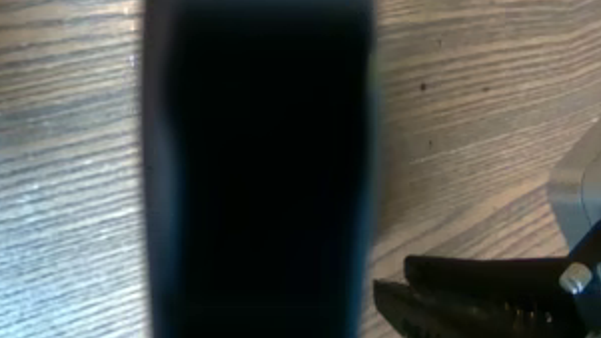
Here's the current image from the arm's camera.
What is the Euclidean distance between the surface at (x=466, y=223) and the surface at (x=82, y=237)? That's roughly 17.9 centimeters.
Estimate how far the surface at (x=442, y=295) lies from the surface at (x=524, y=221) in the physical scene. Estimated: 11.0 centimeters.
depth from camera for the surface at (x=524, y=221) About 33.4 centimeters.
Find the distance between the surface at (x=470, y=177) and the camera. That's 29.8 centimeters.
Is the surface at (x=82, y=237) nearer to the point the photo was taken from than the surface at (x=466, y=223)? Yes
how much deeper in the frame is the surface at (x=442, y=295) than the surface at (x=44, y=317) About 3.4 centimeters further away.
